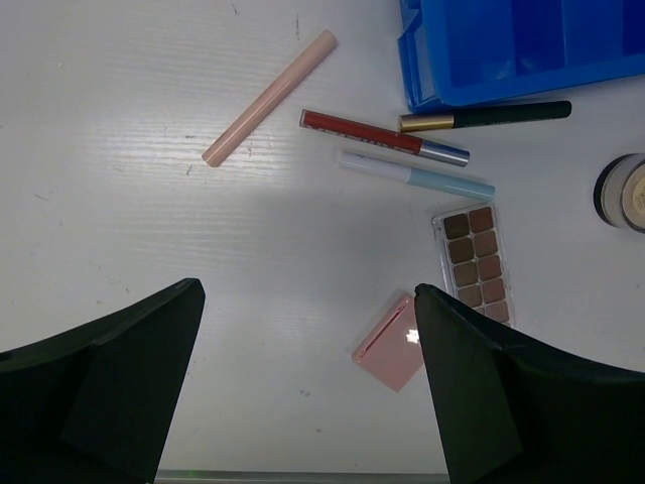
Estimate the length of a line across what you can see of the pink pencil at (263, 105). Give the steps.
Actual span: about 13.0 cm
Opposite edges: (208, 162), (332, 35)
Apparent span = sqrt((332 - 208)^2 + (162 - 35)^2) = 177 px
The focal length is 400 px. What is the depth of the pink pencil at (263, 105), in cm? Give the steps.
Depth = focal length * actual span / apparent span = 400 * 13.0 / 177 = 29.4 cm
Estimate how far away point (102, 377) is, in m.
0.085
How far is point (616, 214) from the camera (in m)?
0.306
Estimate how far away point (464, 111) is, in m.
0.294
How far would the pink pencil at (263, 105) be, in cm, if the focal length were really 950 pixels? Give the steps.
Depth = focal length * actual span / apparent span = 950 * 13.0 / 177 = 69.8 cm
